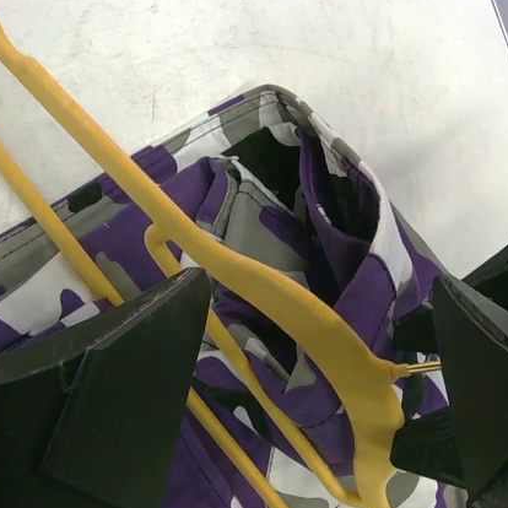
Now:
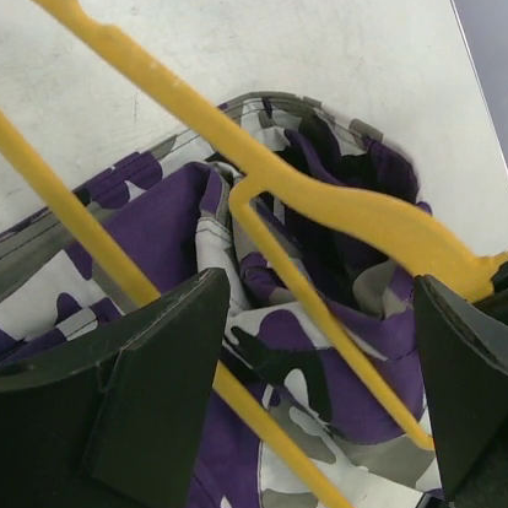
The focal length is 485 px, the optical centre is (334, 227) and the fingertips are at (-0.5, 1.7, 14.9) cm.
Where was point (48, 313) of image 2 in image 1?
[52, 308]
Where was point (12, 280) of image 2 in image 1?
[22, 275]
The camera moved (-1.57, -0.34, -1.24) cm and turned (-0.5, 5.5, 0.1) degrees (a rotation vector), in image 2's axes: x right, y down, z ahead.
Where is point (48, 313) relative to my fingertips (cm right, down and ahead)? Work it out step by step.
Same point in image 1: (52, 308)
Lens distortion: small
With the camera's turn undone = (52, 308) rotated by (0.5, -5.5, -0.1) degrees = (-14, 309)
Disparity in x = -14 - 48 = -62 px
Pixels from centre = -14 - 334 = -348 px
Depth = (focal length · move right - pixels from centre · move ahead) / disparity = (485 · (-1.57) - (-348) · (-1.24)) / (-62) = (-761.45 - 431.52) / (-62) = -1192.97 / (-62) = 19.2 cm
Right of the camera ≈ -11.5 cm
Down from the camera ≈ 3.4 cm
Offset = (right, down, depth) - fingertips = (-11.5, 3.4, 19.2) - (-0.5, 1.7, 14.9) = (-11.0, 1.7, 4.3) cm
Between the fingers? no
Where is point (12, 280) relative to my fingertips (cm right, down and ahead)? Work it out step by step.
Same point in image 1: (22, 275)
Lens distortion: small
With the camera's turn undone = (22, 275) rotated by (0.5, -5.5, -0.1) degrees = (-48, 275)
Disparity in x = -48 - 12 = -60 px
Pixels from centre = -48 - 334 = -382 px
Depth = (focal length · move right - pixels from centre · move ahead) / disparity = (485 · (-1.57) - (-382) · (-1.24)) / (-60) = (-761.45 - 473.68) / (-60) = -1235.13 / (-60) = 20.6 cm
Right of the camera ≈ -13.9 cm
Down from the camera ≈ 2.3 cm
Offset = (right, down, depth) - fingertips = (-13.9, 2.3, 20.6) - (-0.5, 1.7, 14.9) = (-13.4, 0.6, 5.7) cm
Between the fingers? no
